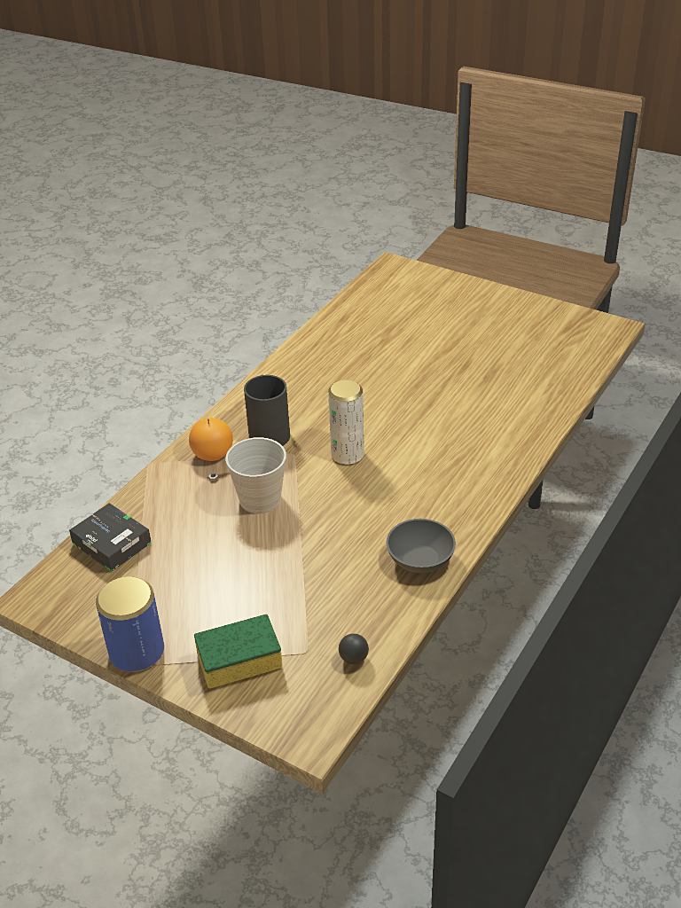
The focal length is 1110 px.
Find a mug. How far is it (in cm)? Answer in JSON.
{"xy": [267, 408], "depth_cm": 175.1}
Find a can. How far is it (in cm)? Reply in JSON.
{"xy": [346, 422], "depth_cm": 171.1}
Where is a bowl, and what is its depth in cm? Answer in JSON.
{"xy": [420, 544], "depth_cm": 162.3}
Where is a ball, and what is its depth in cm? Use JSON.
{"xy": [353, 648], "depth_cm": 143.8}
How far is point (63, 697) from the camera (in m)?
2.241
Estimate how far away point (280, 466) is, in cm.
163.8
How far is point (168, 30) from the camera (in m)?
4.791
